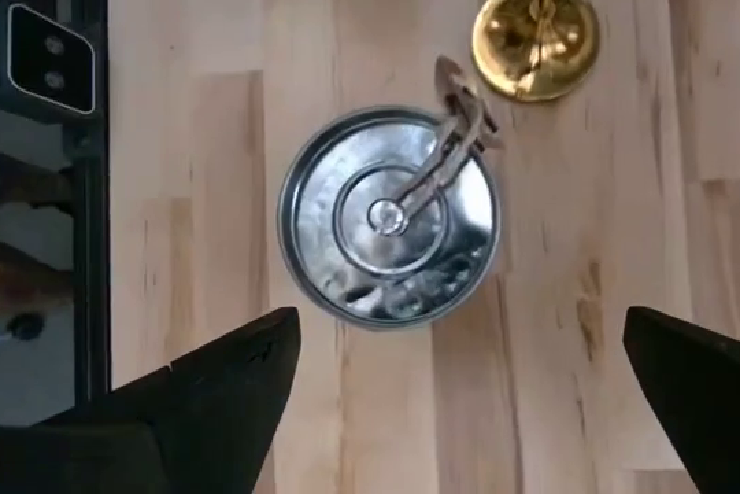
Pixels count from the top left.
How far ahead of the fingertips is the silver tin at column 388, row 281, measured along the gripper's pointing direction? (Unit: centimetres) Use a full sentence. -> In the pointing direction, the distance still to close between the jaws and the silver tin at column 388, row 281 is 4.0 cm.
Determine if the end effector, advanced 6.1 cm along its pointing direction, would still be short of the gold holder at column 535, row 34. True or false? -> true
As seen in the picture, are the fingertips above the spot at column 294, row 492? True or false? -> True.
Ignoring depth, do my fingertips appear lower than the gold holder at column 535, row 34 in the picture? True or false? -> True.
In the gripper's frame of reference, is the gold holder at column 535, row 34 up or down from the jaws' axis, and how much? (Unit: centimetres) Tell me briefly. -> You'd move 7.8 cm up.
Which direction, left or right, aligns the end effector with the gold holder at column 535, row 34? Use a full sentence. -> For alignment with the gold holder at column 535, row 34, the direction of travel is right.
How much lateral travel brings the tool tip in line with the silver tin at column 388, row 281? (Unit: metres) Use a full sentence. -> Laterally, the silver tin at column 388, row 281 lies away from the gripper tips by 0.024 m to the left.
